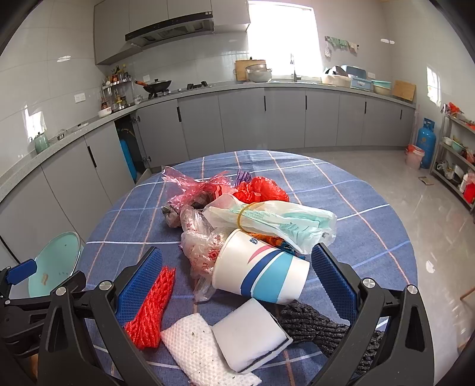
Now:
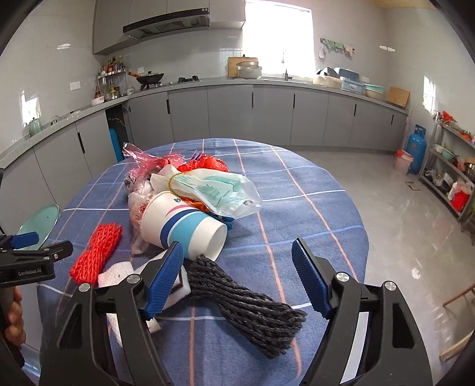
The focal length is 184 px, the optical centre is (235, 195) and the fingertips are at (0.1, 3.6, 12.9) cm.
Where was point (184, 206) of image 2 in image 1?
[265, 248]
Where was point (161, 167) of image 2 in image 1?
[209, 193]
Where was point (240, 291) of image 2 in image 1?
[342, 330]
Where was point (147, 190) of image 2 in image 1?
[200, 224]
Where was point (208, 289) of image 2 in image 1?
[309, 334]
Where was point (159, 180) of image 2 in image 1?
[221, 216]
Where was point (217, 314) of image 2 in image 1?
[311, 351]
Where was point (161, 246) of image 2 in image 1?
[237, 293]
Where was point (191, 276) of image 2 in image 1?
[286, 324]
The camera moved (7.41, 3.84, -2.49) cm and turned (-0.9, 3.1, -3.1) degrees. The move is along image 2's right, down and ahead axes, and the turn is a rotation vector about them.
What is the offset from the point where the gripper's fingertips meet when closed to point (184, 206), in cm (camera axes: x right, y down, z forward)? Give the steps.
Match in image 1: (265, 248)
Lens distortion: small
Without the rotation = (265, 248) rotated by (0.9, -3.1, 3.1) degrees = (252, 246)
Parallax in x = 252 − 184 = 68 px
Pixels from centre = 252 − 235 = 17 px
Depth = (focal length × move right − pixels from centre × move ahead) ÷ parallax = (184 × 7.41 − 17 × (-2.49)) ÷ 68 = (1363.44 − (-42.33)) ÷ 68 = 1405.77 ÷ 68 = 20.7 cm
Right of the camera = (x − centre x) × depth ÷ focal length = (184 − 235) × 20.7 ÷ 184 = -5.7 cm
Down from the camera = (y − centre y) × depth ÷ focal length = (206 − 195) × 20.7 ÷ 184 = 1.2 cm
From the fingertips = (right, down, depth) − fingertips = (-5.7, 1.2, 20.7) − (0.1, 3.6, 12.9) = (-5.8, -2.4, 7.8) cm
Between the fingers? no
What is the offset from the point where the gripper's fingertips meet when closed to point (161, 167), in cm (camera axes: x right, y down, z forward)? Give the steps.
Match in image 1: (209, 193)
Lens distortion: too large to triangulate
Estimated depth ≈ 29.7 cm
Right of the camera ≈ -12.7 cm
Down from the camera ≈ -4.8 cm
From the fingertips = (right, down, depth) − fingertips = (-12.7, -4.8, 29.7) − (0.1, 3.6, 12.9) = (-12.8, -8.4, 16.8) cm
Between the fingers? no
